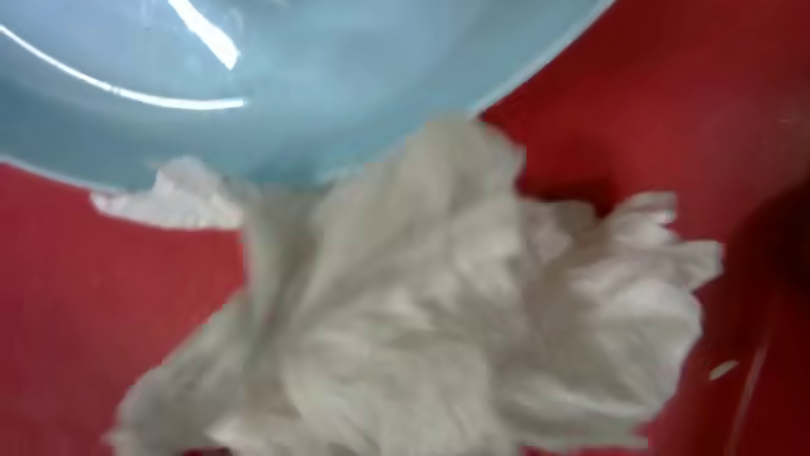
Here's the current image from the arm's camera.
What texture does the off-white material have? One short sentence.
It is crumpled, with many soft folds and creases.

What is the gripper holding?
Can't tell; no gripper in view

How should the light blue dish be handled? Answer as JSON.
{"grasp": "by the rim", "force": "gentle", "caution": "it looks smooth and may be slippery, so keep it level"}

What's the horizontal offset of the napkin located at column 430, row 317 from the tool tip in this view, in inches?
Right: 0.2 inches.

